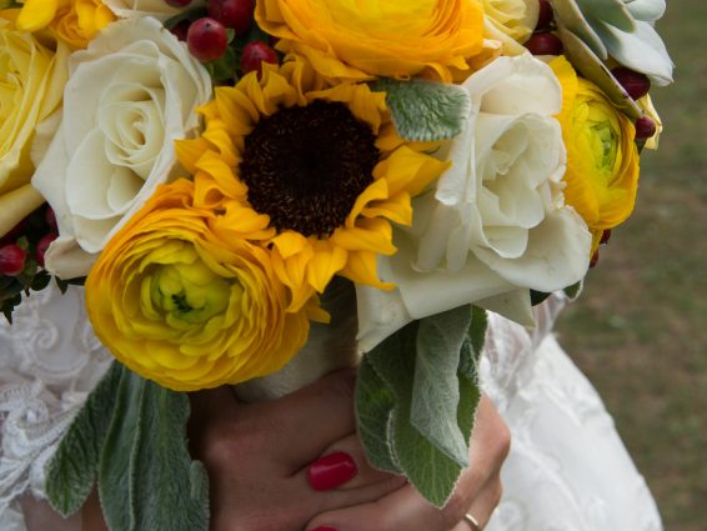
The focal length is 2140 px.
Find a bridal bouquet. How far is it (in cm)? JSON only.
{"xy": [254, 96], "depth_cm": 58.8}
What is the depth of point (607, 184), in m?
0.613
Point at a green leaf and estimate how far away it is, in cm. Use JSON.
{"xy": [156, 504], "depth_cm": 67.2}
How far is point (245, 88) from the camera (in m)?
0.587
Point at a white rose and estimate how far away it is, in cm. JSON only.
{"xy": [487, 211], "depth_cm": 58.7}
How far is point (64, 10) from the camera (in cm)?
60.0
